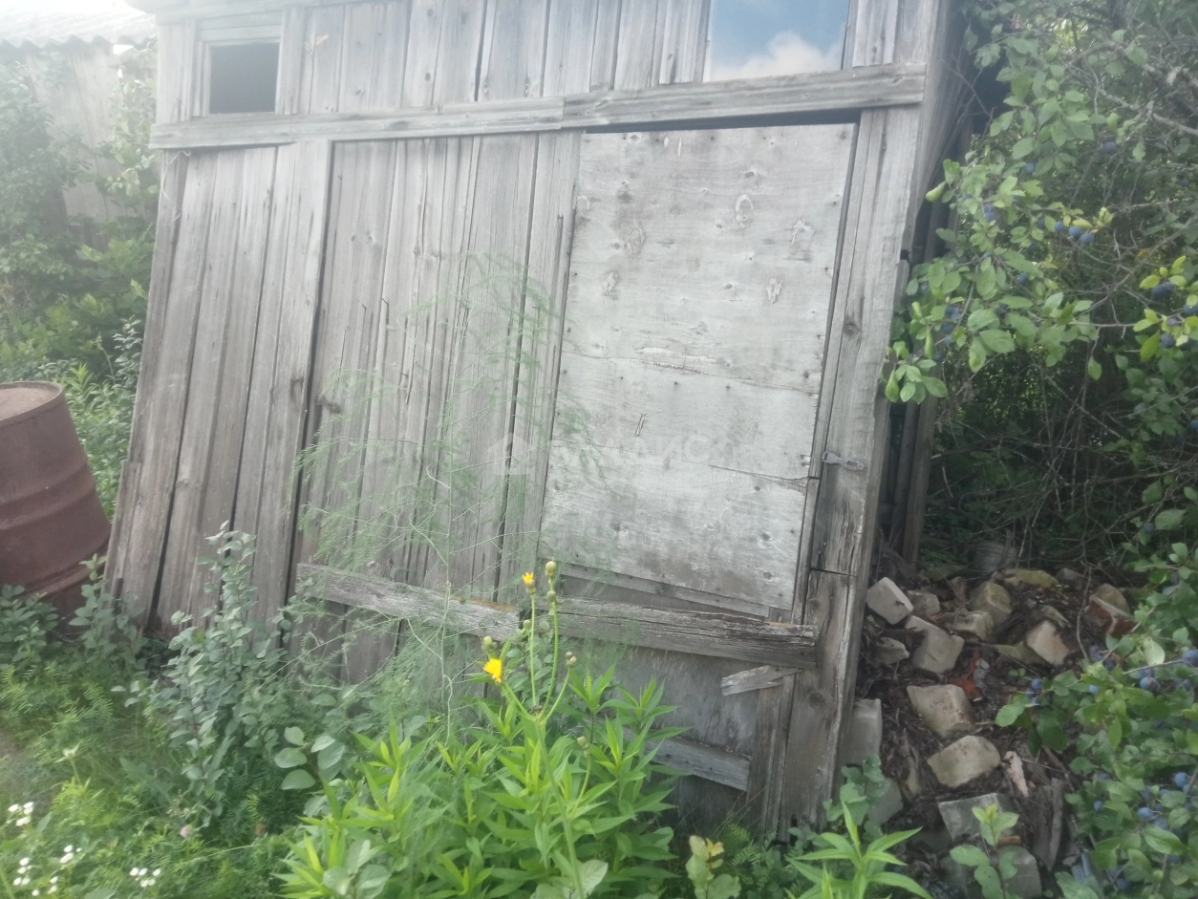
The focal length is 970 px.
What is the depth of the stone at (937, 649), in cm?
295.0
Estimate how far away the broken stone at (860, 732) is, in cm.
255.0
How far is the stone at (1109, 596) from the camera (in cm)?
295.0
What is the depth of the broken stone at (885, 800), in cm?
217.0
